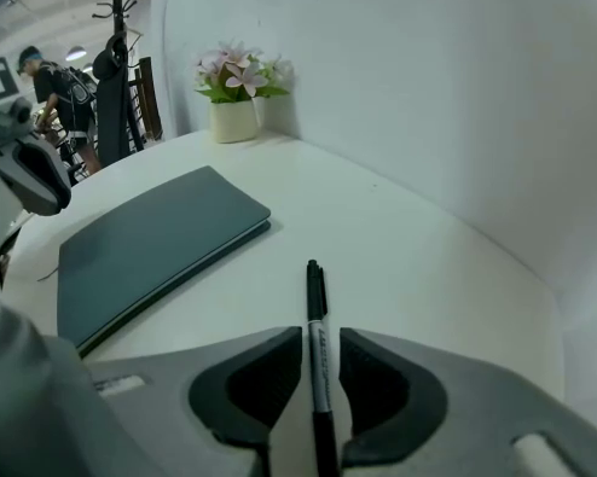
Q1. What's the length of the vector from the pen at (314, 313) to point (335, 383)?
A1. The distance of the pen at (314, 313) from point (335, 383) is about 4.8 cm.

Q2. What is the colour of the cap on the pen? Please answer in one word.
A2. Black

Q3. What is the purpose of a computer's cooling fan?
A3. A cooling fan moves air through the computer to carry heat away from its components.

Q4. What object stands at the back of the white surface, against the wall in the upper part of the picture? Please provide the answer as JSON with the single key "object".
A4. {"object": "potted flowers"}

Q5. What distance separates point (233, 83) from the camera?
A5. Seen from the camera, point (233, 83) lies at a depth of 24.8 cm.

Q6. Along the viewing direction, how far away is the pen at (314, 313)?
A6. In this image, the depth of the pen at (314, 313) is roughly 12.1 cm.

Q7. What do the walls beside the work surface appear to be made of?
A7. The wall appears to be made of smooth, painted plaster or a similar panel.

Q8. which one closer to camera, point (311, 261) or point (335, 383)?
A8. Comparing how far point (311, 261) and point (335, 383) are from the camera, the nearer is point (335, 383).

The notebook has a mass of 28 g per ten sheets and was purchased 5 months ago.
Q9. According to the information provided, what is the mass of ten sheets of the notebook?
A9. 28 g per ten sheets

